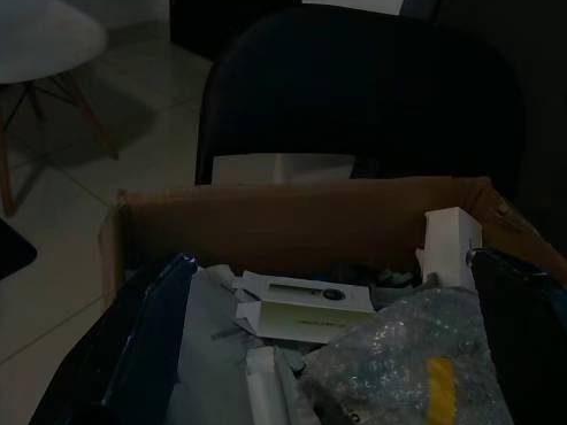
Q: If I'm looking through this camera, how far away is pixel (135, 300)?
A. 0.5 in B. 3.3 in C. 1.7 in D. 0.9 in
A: B.
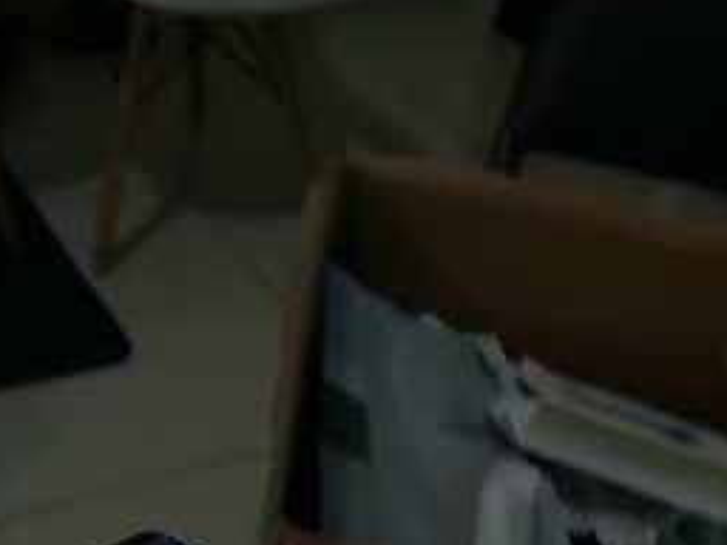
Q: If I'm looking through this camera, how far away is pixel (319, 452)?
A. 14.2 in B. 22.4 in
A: B.
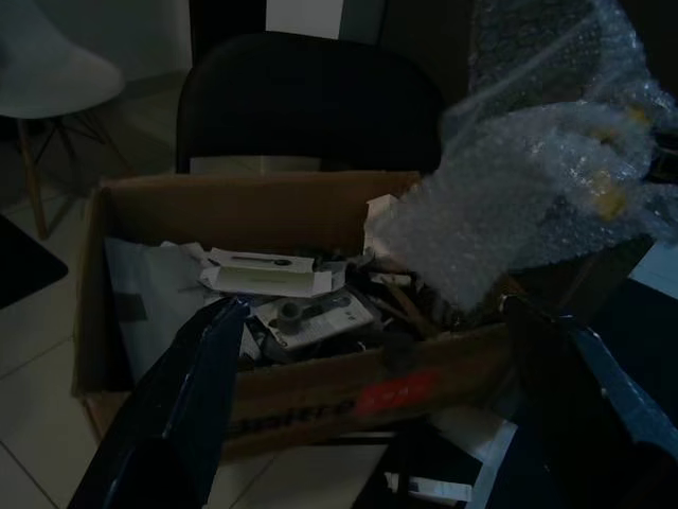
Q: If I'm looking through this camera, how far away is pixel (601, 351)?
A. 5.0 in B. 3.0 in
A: B.
